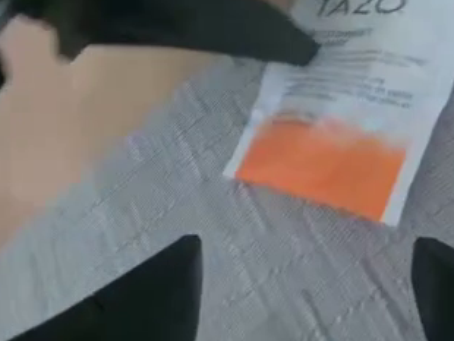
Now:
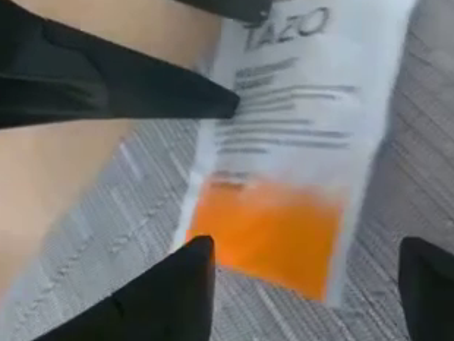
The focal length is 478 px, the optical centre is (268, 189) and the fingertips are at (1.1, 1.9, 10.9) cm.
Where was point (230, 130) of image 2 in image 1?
[303, 78]
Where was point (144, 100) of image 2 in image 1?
[236, 37]
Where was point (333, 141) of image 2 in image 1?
[399, 99]
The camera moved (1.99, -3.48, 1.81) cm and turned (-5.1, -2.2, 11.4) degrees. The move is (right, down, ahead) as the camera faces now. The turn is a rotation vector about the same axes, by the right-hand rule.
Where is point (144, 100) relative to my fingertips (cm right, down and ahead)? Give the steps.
Same point in image 1: (236, 37)
Lens distortion: small
Corrected for the turn = (236, 37) rotated by (5.1, 2.2, -11.4) degrees = (219, -3)
Shift in y = -3 - 100 = -103 px
Pixels from centre = -3 - 189 = -192 px
Depth = (focal length * move down - pixels from centre * move ahead) / shift = (478 * (-3.48) - (-192) * 1.81) / (-103) = (-1663.44 - (-347.52)) / (-103) = -1315.92 / (-103) = 12.8 cm
Right of the camera = (x - centre x) * depth / focal length = (144 - 268) * 12.8 / 478 = -3.3 cm
Down from the camera = (y - centre y) * depth / focal length = (100 - 189) * 12.8 / 478 = -2.4 cm
From the fingertips = (right, down, depth) - fingertips = (-3.3, -2.4, 12.8) - (1.1, 1.9, 10.9) = (-4.4, -4.3, 1.9) cm
Between the fingers? no
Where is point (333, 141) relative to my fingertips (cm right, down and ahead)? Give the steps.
Same point in image 1: (399, 99)
Lens distortion: small
Corrected for the turn = (399, 99) rotated by (5.1, 2.2, -11.4) degrees = (397, 26)
Shift in y = 26 - 141 = -115 px
Pixels from centre = 26 - 189 = -163 px
Depth = (focal length * move down - pixels from centre * move ahead) / shift = (478 * (-3.48) - (-163) * 1.81) / (-115) = (-1663.44 - (-295.03)) / (-115) = -1368.41 / (-115) = 11.9 cm
Right of the camera = (x - centre x) * depth / focal length = (333 - 268) * 11.9 / 478 = 1.6 cm
Down from the camera = (y - centre y) * depth / focal length = (141 - 189) * 11.9 / 478 = -1.2 cm
From the fingertips = (right, down, depth) - fingertips = (1.6, -1.2, 11.9) - (1.1, 1.9, 10.9) = (0.5, -3.1, 1.0) cm
Between the fingers? no
